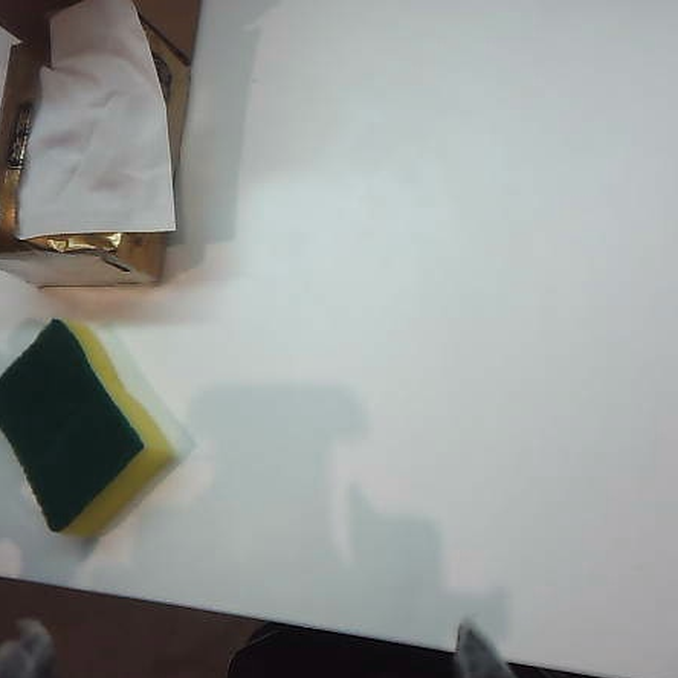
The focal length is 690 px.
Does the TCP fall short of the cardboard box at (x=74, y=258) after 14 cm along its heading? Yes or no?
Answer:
Yes.
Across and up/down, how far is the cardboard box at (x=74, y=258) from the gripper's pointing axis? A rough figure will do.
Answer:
13 cm left; 7 cm down.
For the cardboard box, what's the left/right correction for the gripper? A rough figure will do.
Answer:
13 cm left.
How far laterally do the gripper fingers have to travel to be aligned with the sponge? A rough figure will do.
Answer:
12 cm left.
